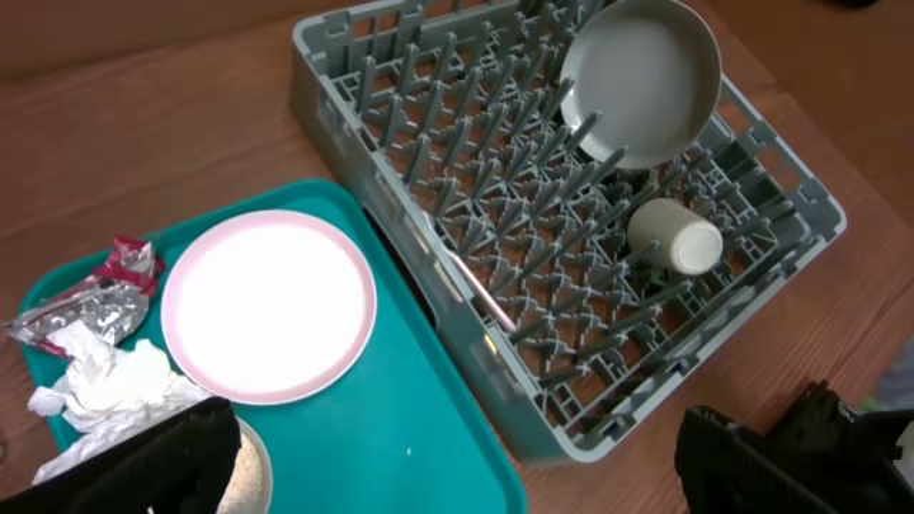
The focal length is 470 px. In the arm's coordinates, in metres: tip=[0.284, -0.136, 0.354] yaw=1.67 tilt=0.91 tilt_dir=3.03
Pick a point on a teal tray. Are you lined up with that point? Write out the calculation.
Teal tray: at (382, 447)
Spot straight below the gripper: (349, 454)
Error right in the picture ≈ 0.029 m
Error up in the picture ≈ 0.006 m
Picture right, in the arm's axes = (cos(yaw), sin(yaw)) = (cos(1.67), sin(1.67)) = (-0.099, 0.995)
Picture up, in the arm's axes = (-sin(yaw), cos(yaw)) = (-0.995, -0.099)
Move = error right × picture right + error up × picture up = 0.029 × (-0.099, 0.995) + 0.006 × (-0.995, -0.099) = (-0.009, 0.028) m
New position = tip + move = (0.284, -0.136) + (-0.009, 0.028) = (0.275, -0.108) m
Distance to move = √((-0.009)² + 0.028²) = 0.029 m
Lined up (within 0.02 m)? 0.029 ≥ 0.02, so no
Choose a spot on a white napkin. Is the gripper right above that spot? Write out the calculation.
White napkin: at (119, 390)
Spot straight below the gripper: (349, 454)
Error right in the picture ≈ -0.183 m
Error up in the picture ≈ 0.042 m
Picture right, in the arm's axes = (cos(yaw), sin(yaw)) = (cos(1.67), sin(1.67)) = (-0.099, 0.995)
Picture up, in the arm's axes = (-sin(yaw), cos(yaw)) = (-0.995, -0.099)
Move = error right × picture right + error up × picture up = -0.183 × (-0.099, 0.995) + 0.042 × (-0.995, -0.099) = (-0.024, -0.186) m
New position = tip + move = (0.284, -0.136) + (-0.024, -0.186) = (0.260, -0.322) m
Distance to move = √((-0.024)² + (-0.186)²) = 0.188 m
Lined up (within 0.02 m)? 0.188 ≥ 0.02, so no
